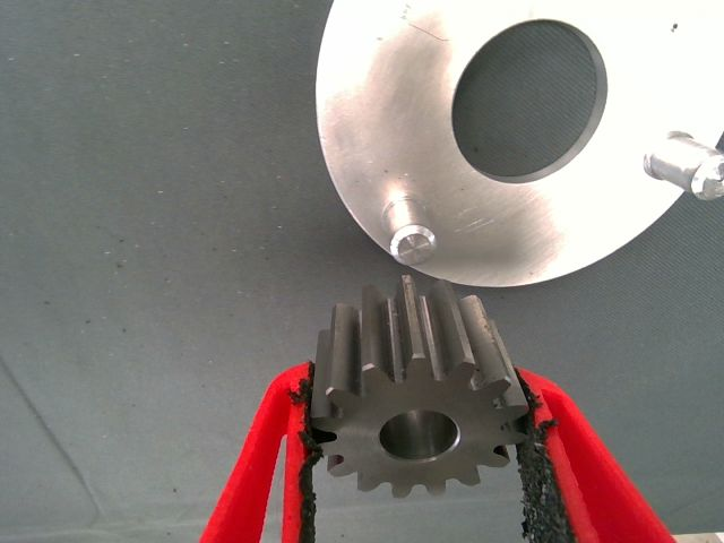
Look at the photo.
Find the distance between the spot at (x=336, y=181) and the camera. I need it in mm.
151 mm.
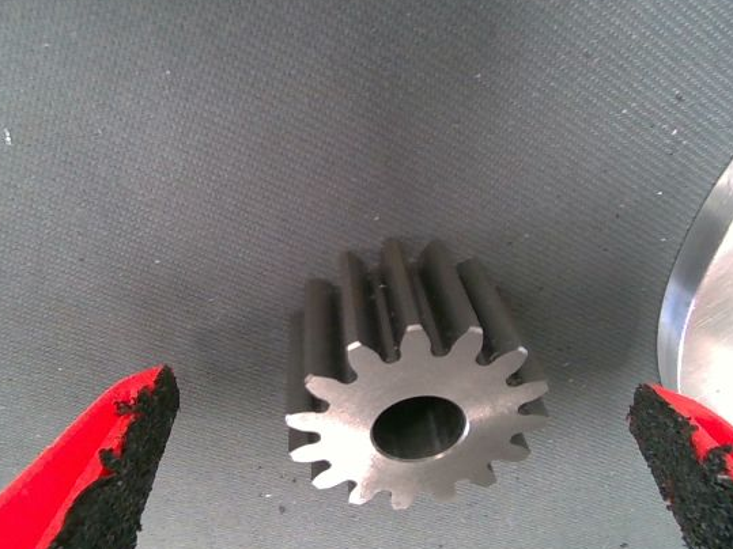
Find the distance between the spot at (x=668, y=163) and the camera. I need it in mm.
89 mm.
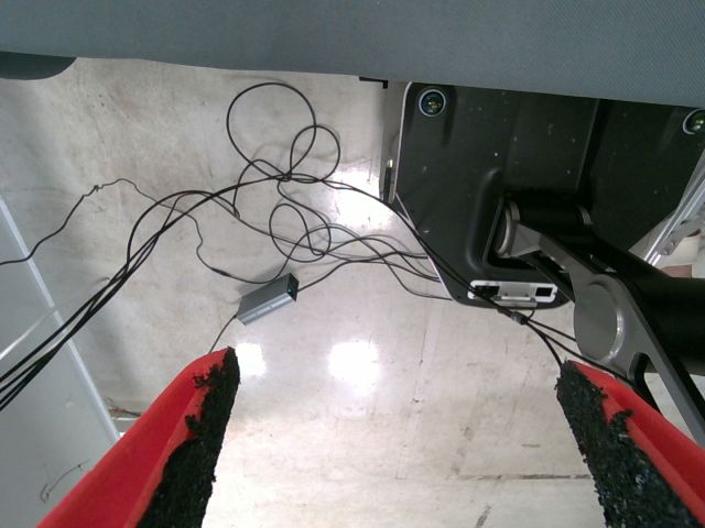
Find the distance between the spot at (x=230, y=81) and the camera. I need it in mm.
1037 mm.
